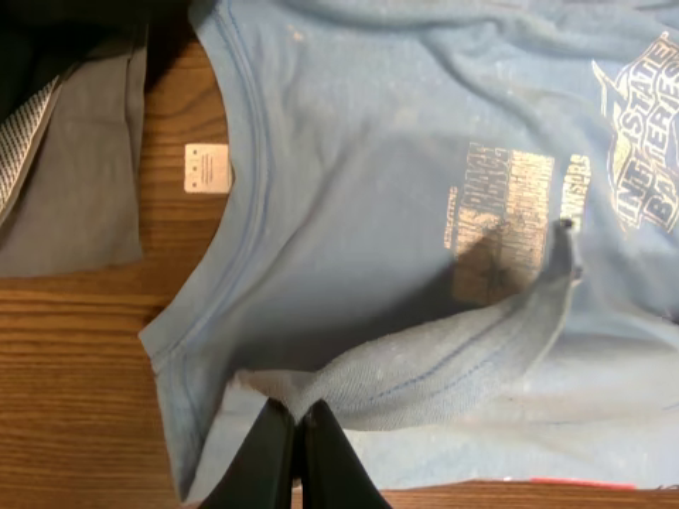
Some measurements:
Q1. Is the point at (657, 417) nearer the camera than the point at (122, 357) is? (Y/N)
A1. N

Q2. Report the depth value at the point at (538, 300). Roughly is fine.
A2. 267 mm

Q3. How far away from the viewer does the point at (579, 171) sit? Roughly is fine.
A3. 271 mm

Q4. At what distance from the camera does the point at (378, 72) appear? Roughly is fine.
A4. 255 mm

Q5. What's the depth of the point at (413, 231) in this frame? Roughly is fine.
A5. 258 mm

